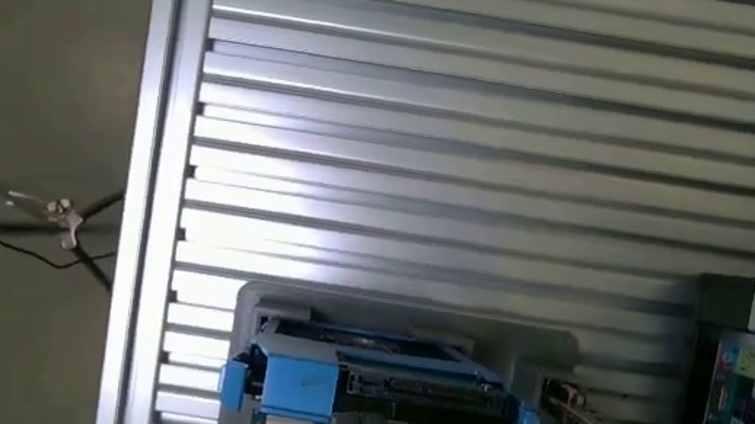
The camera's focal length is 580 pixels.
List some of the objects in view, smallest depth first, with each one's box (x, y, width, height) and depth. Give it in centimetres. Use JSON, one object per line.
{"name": "black cable", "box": [79, 191, 45, 29], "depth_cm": 82.8}
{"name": "black cable", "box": [71, 233, 41, 60], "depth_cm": 93.1}

